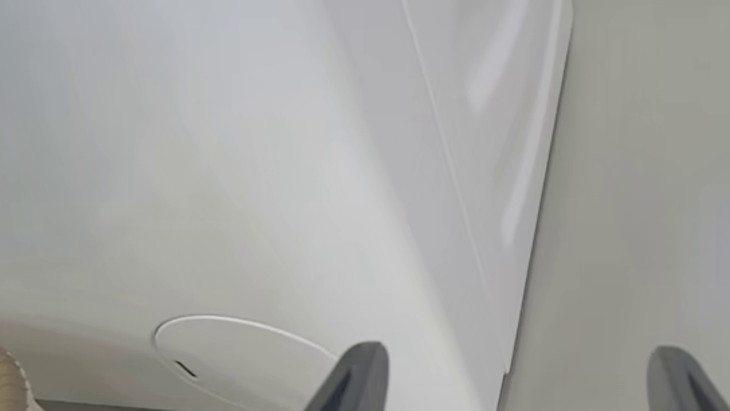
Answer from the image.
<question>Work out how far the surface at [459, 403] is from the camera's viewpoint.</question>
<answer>11.5 inches</answer>
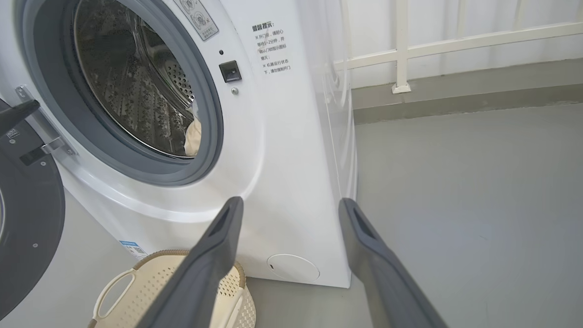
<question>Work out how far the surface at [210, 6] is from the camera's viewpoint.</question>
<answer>9.3 inches</answer>
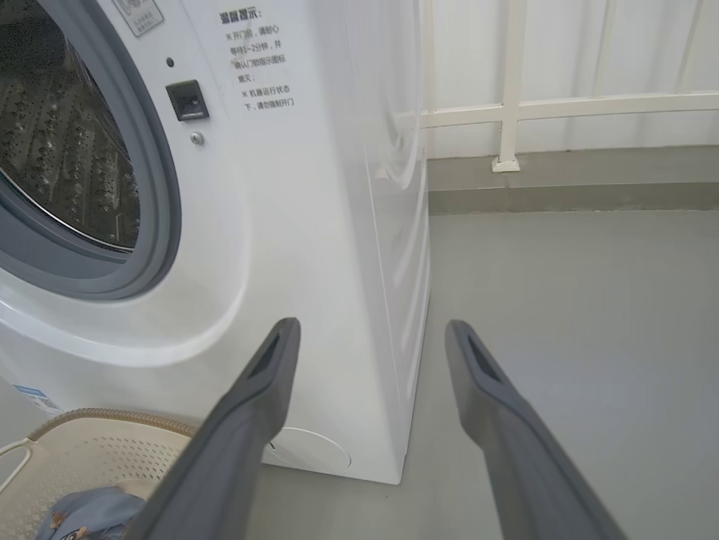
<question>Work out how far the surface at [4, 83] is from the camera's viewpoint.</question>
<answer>16.9 inches</answer>
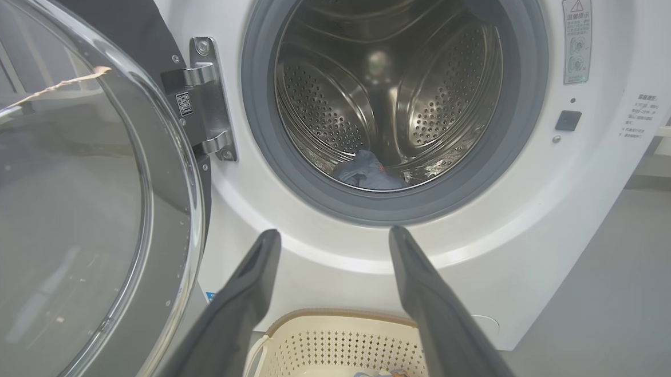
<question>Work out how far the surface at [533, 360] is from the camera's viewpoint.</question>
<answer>20.2 inches</answer>
